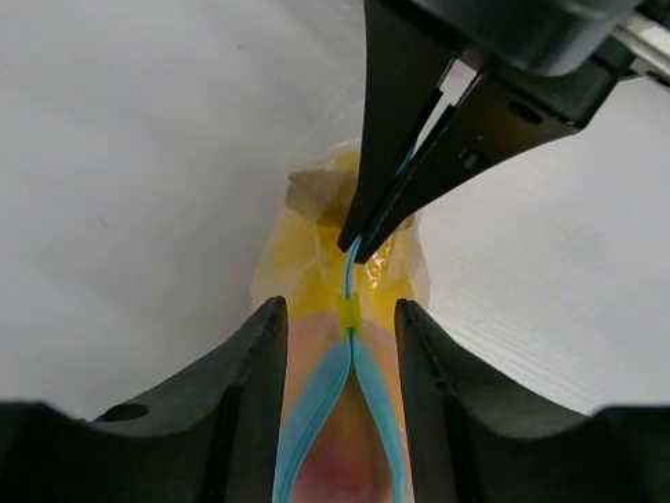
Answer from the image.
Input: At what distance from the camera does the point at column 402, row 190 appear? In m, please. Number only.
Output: 0.166
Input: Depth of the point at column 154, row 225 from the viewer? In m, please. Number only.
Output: 0.348
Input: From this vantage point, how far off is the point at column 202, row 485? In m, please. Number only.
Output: 0.063
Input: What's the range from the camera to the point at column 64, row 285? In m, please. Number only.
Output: 0.335
